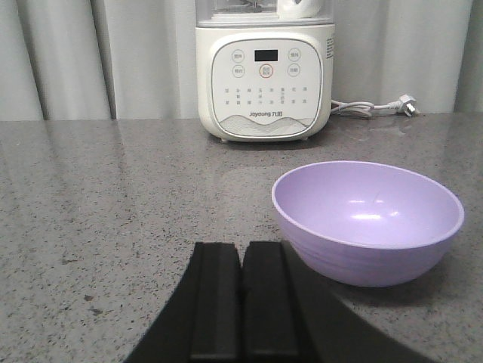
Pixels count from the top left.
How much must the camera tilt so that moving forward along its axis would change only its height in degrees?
65

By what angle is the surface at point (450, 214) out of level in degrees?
69

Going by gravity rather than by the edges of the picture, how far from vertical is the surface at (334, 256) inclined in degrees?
15

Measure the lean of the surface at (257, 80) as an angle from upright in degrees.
3

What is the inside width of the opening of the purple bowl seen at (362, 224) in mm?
130

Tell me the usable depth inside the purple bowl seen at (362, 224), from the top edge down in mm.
52

